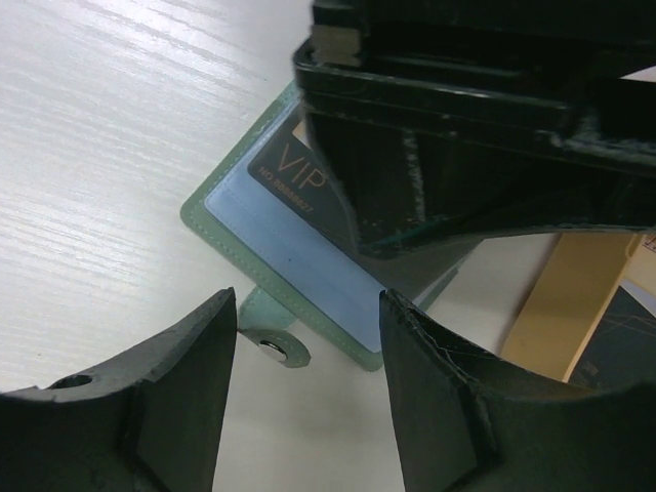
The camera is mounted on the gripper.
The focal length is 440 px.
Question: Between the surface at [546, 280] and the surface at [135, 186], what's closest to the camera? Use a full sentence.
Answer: Between the surface at [546, 280] and the surface at [135, 186], the one closer to the camera is the surface at [135, 186].

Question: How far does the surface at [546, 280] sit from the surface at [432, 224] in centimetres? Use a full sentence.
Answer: In the real scene, the surface at [432, 224] and the surface at [546, 280] are separated by 9.7 centimetres, point to point.

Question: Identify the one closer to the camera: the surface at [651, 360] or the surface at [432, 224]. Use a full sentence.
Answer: Between the surface at [651, 360] and the surface at [432, 224], the lens is nearest to the surface at [432, 224].

